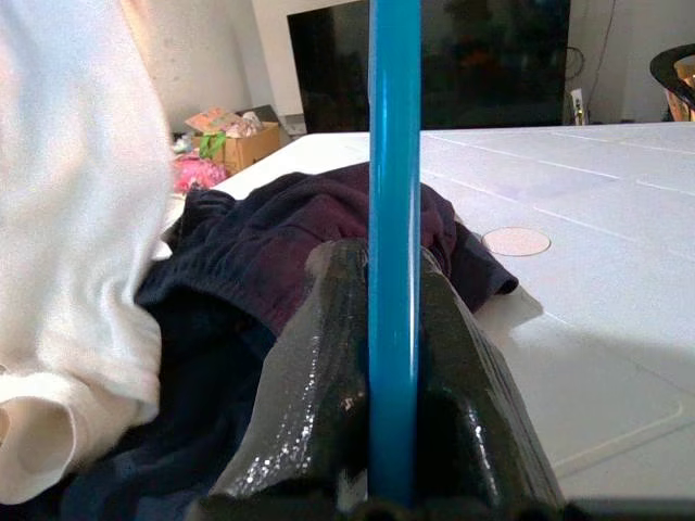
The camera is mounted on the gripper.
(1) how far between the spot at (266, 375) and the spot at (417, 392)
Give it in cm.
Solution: Straight line: 2.1 cm.
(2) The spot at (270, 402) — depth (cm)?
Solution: Roughly 5.7 cm.
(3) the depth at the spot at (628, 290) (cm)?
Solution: 29.4 cm or so.
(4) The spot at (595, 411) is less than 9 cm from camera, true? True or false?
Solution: False
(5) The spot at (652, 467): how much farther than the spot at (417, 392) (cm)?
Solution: Roughly 12.0 cm.
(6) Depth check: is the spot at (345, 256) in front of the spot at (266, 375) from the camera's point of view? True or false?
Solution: False
